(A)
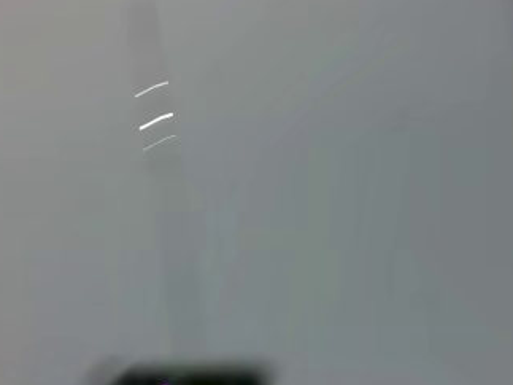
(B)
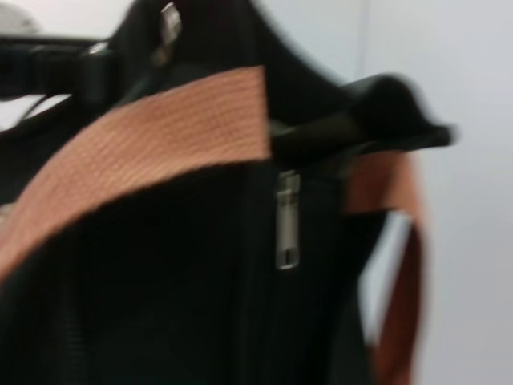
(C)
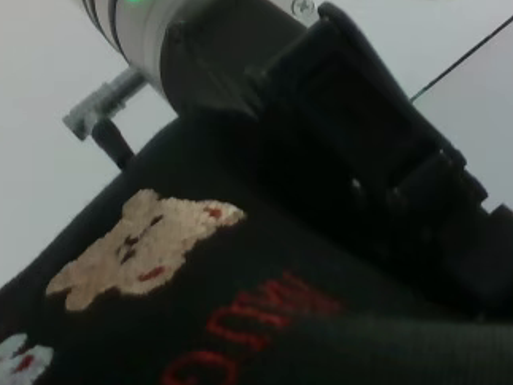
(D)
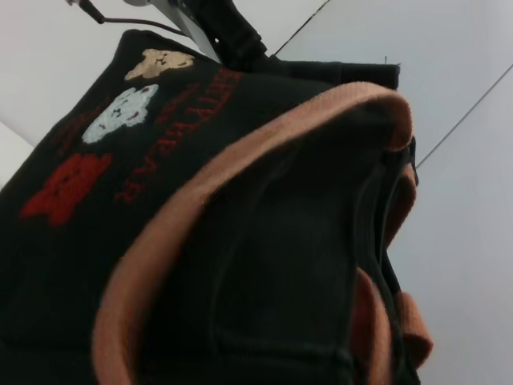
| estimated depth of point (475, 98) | 677 mm. |
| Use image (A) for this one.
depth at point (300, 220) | 903 mm. |
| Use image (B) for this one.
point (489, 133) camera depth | 498 mm. |
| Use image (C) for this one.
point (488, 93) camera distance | 935 mm. |
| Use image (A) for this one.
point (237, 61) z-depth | 912 mm. |
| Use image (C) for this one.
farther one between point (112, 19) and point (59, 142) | Point (59, 142). |
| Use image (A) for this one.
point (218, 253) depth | 893 mm. |
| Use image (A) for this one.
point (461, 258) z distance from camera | 914 mm. |
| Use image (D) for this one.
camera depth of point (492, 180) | 602 mm. |
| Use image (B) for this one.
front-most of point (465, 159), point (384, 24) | Point (465, 159). |
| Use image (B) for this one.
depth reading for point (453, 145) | 523 mm. |
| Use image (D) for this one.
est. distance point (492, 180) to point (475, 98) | 138 mm. |
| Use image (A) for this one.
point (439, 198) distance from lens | 918 mm. |
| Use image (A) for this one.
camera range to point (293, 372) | 888 mm. |
